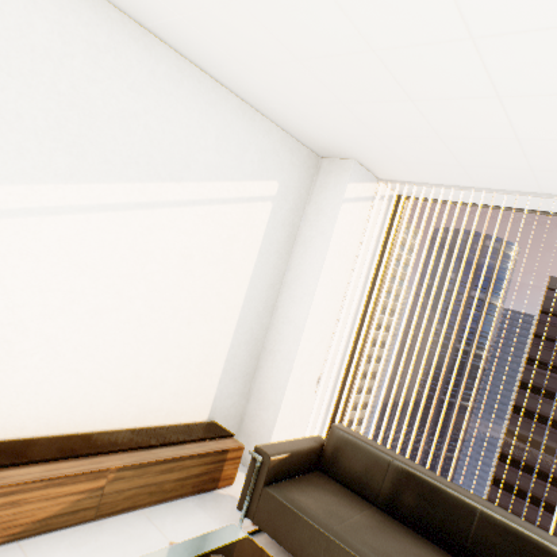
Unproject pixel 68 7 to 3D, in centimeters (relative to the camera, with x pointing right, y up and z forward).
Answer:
(-114, 148, 239)

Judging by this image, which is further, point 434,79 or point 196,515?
point 196,515

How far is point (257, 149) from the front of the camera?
3594 millimetres

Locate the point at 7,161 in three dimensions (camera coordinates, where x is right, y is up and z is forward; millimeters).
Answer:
(-1435, 626, 2355)

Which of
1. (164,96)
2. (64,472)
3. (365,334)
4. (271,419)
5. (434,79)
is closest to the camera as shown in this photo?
(434,79)

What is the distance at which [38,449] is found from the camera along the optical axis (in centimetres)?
266

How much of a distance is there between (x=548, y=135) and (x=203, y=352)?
2.90 metres

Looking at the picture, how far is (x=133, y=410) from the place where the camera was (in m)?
3.29

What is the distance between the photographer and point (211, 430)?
3.69m

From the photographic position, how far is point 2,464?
7.94 feet

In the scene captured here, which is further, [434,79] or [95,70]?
[95,70]

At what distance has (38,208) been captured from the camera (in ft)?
8.25

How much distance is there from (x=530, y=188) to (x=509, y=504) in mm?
60469

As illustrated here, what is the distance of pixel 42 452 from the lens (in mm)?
2646

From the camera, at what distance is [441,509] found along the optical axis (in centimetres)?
274

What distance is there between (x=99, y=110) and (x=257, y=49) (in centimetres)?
101

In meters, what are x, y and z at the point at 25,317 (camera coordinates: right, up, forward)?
(-1.47, -0.22, 2.60)

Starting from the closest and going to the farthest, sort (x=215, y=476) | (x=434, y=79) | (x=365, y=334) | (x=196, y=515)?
(x=434, y=79), (x=196, y=515), (x=215, y=476), (x=365, y=334)

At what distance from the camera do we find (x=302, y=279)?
4.06 meters

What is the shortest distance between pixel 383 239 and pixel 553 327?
56.8 metres

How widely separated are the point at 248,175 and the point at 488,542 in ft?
9.94

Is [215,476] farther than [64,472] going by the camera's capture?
Yes

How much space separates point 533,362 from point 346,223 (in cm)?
5759
